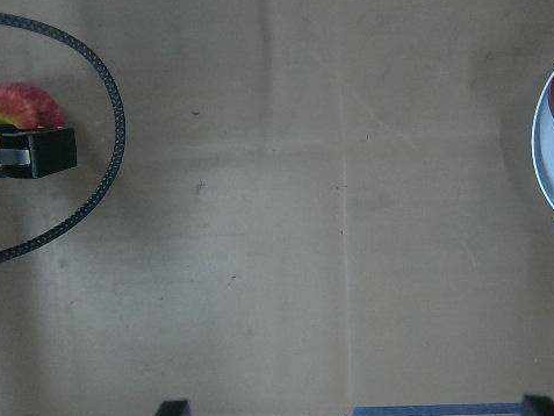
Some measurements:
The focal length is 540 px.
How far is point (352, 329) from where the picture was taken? 46.5 cm.
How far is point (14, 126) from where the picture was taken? 39.5 cm.
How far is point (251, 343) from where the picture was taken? 47.5 cm.
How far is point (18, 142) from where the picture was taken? 34.1 cm.
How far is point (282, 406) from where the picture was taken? 48.2 cm.
